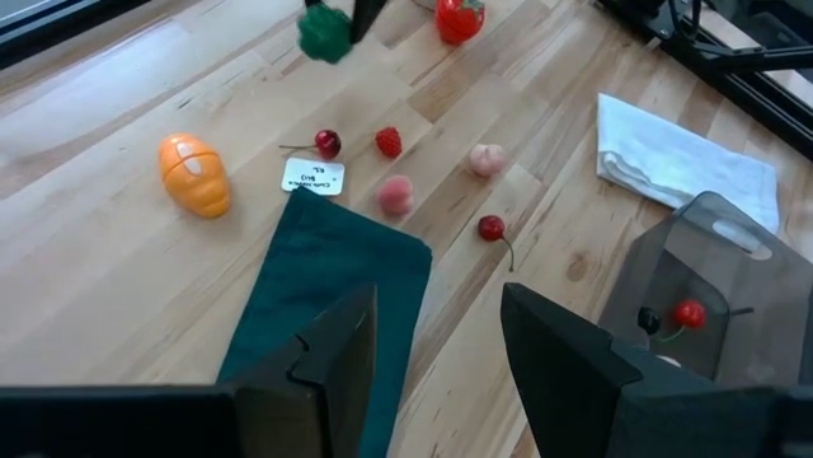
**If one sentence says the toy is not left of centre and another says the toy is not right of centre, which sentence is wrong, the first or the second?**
the first

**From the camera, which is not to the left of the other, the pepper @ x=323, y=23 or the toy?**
the pepper

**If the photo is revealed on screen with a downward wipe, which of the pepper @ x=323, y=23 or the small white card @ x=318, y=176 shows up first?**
the pepper

